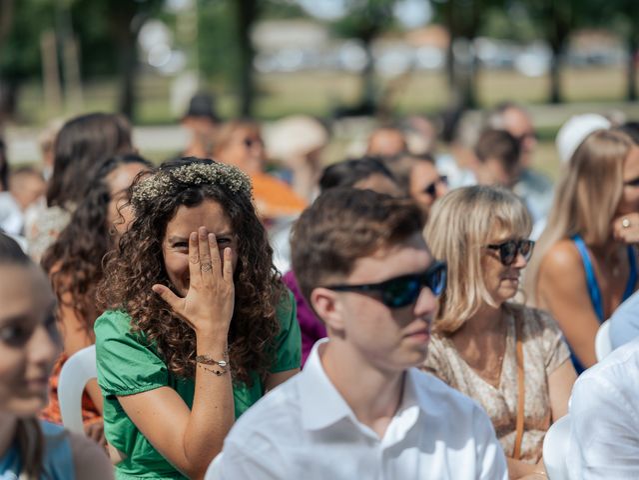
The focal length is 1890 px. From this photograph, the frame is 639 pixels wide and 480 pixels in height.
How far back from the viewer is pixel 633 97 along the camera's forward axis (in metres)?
74.4

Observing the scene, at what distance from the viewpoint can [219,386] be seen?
530cm

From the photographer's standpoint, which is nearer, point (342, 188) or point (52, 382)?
point (342, 188)

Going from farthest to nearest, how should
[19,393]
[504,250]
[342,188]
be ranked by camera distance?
[504,250] > [342,188] > [19,393]

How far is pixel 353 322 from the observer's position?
14.1ft

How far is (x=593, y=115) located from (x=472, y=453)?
10.5 meters

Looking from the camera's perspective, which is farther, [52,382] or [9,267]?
[52,382]

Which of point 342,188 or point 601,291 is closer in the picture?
point 342,188

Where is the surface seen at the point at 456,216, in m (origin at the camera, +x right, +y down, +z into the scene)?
(0.49, -0.08, 6.80)

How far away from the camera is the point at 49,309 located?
12.5 feet

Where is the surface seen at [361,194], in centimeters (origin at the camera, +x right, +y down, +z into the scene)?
(10, -10, 437)

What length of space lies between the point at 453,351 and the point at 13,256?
320 cm

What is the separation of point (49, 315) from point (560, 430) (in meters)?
2.23

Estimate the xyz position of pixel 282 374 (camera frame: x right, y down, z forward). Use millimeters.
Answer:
(-118, 422, 5961)

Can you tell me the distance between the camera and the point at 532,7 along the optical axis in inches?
2653

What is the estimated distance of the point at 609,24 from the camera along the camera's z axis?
71.1 m

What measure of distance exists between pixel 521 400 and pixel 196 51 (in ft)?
181

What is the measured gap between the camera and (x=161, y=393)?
551 centimetres

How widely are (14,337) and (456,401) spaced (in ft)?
4.36

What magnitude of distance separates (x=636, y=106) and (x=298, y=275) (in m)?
64.5

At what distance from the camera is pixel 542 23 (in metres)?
72.2

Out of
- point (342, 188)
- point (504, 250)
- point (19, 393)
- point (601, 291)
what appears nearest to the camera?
point (19, 393)

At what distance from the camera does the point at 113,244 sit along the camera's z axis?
6994 mm
